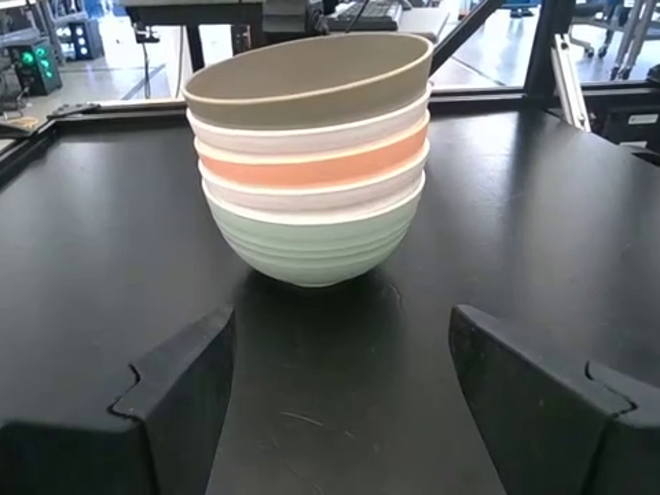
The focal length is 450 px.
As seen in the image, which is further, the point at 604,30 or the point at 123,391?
the point at 604,30

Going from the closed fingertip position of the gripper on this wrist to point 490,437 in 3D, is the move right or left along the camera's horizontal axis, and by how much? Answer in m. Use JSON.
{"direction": "right", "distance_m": 0.028}

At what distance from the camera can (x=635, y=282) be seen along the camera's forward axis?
1.065 ft

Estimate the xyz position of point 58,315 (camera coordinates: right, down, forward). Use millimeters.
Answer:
(-186, 47, 292)

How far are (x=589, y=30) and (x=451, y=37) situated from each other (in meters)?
4.25

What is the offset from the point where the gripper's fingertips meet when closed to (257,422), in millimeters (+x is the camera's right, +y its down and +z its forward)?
(-41, 70, 116)

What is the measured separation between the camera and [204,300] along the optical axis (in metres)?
0.31

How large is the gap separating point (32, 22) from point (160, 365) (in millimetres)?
4446

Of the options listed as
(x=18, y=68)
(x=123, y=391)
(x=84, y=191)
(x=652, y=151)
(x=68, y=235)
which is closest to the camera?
(x=123, y=391)

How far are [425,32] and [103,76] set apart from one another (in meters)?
3.69

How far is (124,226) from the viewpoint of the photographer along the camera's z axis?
395 millimetres

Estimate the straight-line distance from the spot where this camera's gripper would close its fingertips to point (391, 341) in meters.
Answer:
0.17

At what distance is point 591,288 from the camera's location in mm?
321

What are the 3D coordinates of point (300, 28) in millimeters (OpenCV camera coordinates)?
(-37, -272, 552)

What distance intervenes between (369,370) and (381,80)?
0.15 meters

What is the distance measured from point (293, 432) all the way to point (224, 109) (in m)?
0.16

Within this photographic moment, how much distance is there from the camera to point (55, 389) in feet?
0.79

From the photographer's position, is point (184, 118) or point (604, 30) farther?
point (604, 30)

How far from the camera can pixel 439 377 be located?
0.829ft

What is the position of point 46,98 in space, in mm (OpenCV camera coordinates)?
(-2214, -1162, 3330)

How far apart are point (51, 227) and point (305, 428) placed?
1.043 feet

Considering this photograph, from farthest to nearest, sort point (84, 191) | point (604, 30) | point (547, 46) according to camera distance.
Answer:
point (604, 30)
point (547, 46)
point (84, 191)

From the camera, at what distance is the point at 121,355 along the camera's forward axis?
262 millimetres

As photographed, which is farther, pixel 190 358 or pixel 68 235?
pixel 68 235

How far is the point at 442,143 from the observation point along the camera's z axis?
22.41 inches

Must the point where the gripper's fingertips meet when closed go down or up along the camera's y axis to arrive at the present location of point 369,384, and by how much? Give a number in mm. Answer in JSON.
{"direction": "down", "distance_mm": 56}

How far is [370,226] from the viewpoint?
248 mm
